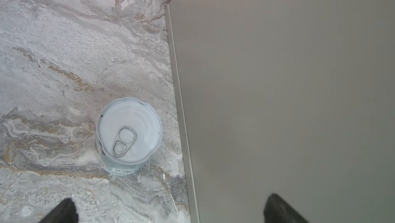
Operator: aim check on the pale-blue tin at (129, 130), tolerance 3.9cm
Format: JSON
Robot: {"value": false}
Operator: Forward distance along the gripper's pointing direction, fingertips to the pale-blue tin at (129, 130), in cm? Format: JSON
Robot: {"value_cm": 12.8}
